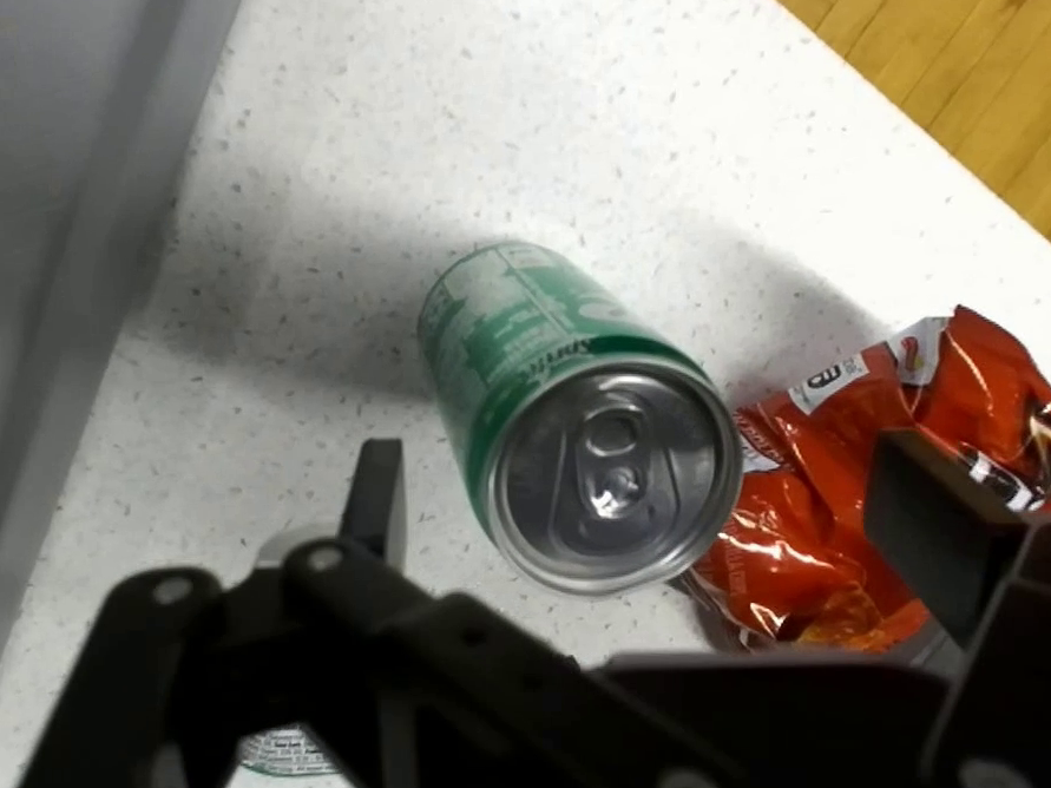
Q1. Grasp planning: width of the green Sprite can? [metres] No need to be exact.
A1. 0.05m.

